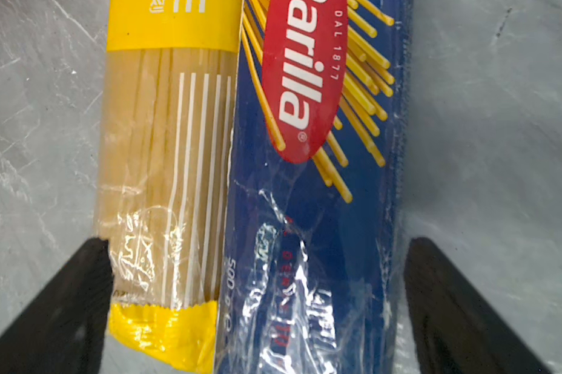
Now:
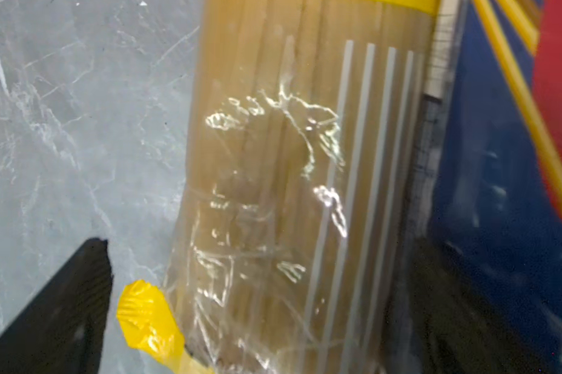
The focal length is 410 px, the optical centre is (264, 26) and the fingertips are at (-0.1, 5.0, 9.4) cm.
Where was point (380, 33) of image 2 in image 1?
[200, 66]
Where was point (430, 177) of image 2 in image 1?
[230, 146]
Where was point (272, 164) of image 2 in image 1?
[145, 157]
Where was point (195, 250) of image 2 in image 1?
[101, 224]
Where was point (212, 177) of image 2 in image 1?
[112, 174]
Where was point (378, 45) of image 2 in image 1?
[198, 73]
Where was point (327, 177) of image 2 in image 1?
[174, 157]
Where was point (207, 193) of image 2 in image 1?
[109, 185]
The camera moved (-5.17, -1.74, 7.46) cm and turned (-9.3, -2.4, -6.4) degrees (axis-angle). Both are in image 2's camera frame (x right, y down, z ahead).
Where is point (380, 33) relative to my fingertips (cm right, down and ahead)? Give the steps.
Same point in image 1: (200, 66)
Lens distortion: small
Without the rotation = (200, 66) rotated by (9.3, 2.4, 6.4) degrees = (217, -7)
Shift in x = 217 - 380 = -163 px
Pixels from centre = 217 - 264 = -47 px
Depth = (focal length * move right - pixels from centre * move ahead) / shift = (410 * (-5.17) - (-47) * 7.46) / (-163) = (-2119.7 - (-350.62)) / (-163) = -1769.08 / (-163) = 10.9 cm
Right of the camera = (x - centre x) * depth / focal length = (380 - 264) * 10.9 / 410 = 3.1 cm
Down from the camera = (y - centre y) * depth / focal length = (33 - 26) * 10.9 / 410 = 0.2 cm
From the fingertips = (right, down, depth) - fingertips = (3.1, 0.2, 10.9) - (-0.1, 5.0, 9.4) = (3.2, -4.8, 1.5) cm
Would the fingertips close on that exact spot? no
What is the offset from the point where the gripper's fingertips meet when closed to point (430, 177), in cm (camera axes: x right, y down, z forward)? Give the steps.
Same point in image 1: (230, 146)
Lens distortion: small
Without the rotation = (230, 146) rotated by (9.3, 2.4, 6.4) degrees = (239, 73)
Shift in x = 239 - 430 = -191 px
Pixels from centre = 239 - 264 = -25 px
Depth = (focal length * move right - pixels from centre * move ahead) / shift = (410 * (-5.17) - (-25) * 7.46) / (-191) = (-2119.7 - (-186.5)) / (-191) = -1933.2 / (-191) = 10.1 cm
Right of the camera: about 4.1 cm
Down from the camera: about 3.5 cm
From the fingertips = (right, down, depth) - fingertips = (4.1, 3.5, 10.1) - (-0.1, 5.0, 9.4) = (4.2, -1.5, 0.7) cm
Would the fingertips close on that exact spot? maybe
